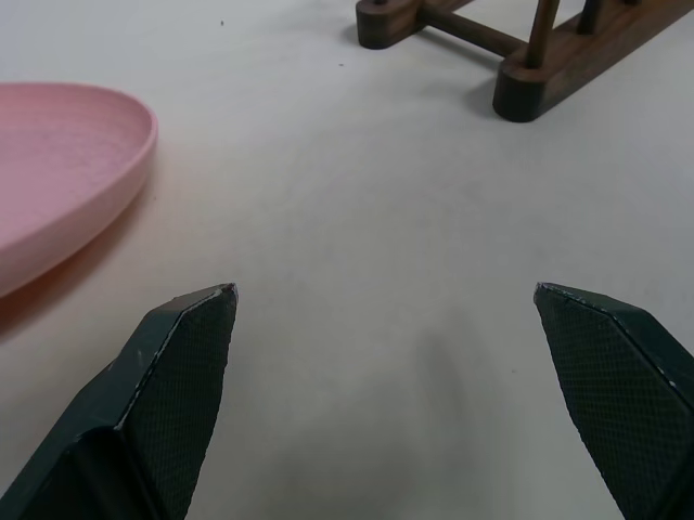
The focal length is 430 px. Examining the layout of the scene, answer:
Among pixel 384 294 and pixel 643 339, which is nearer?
pixel 643 339

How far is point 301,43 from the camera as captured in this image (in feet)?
0.837

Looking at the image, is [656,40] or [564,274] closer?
[564,274]

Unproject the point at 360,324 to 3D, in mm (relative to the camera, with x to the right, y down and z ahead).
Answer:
(4, 20, 137)

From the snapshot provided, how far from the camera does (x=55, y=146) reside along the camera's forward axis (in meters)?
0.206

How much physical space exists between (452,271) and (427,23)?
7.10 inches

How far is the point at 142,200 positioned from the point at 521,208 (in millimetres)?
154

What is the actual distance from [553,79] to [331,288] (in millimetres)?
143

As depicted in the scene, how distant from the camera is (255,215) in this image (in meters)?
0.171

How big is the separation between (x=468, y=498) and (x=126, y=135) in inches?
8.17

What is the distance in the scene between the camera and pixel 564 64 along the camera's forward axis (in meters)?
0.194

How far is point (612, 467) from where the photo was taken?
0.074m

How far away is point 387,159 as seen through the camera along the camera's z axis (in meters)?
0.185

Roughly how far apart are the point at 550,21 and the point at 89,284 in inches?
8.62

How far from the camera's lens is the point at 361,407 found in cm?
12.1

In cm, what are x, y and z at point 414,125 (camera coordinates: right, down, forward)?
(3.1, -6.3, 19.8)

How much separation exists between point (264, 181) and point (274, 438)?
0.354ft

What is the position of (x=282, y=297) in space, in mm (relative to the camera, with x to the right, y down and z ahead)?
(-22, 12, 146)

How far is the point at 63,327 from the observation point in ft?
0.476

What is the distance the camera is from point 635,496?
0.219ft

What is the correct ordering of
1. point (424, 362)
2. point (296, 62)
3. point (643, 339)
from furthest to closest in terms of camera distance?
point (296, 62)
point (424, 362)
point (643, 339)

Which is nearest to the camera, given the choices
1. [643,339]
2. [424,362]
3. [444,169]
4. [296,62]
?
[643,339]

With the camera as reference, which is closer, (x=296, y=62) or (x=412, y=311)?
(x=412, y=311)
